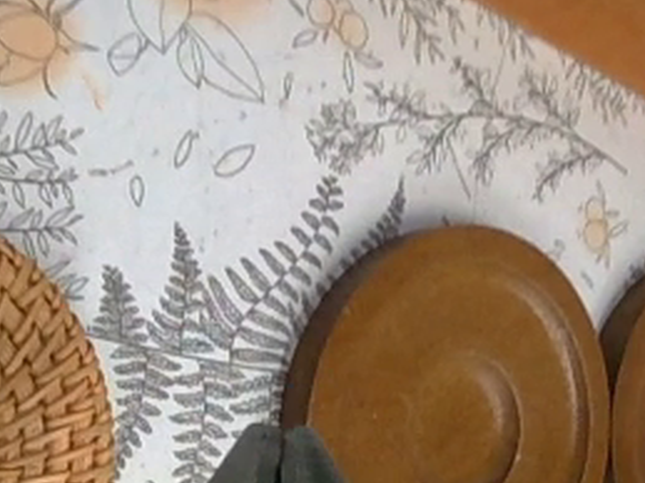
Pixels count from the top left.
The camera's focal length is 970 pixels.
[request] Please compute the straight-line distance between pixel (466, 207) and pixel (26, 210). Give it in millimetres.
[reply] 123
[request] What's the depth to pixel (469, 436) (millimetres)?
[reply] 256
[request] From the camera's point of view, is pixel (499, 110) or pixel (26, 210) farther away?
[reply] pixel (499, 110)
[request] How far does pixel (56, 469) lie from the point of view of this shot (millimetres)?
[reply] 192
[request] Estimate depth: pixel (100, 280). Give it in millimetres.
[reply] 206
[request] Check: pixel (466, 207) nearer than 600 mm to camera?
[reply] yep
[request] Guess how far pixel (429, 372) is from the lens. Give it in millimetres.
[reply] 248
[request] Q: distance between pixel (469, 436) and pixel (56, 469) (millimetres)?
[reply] 113
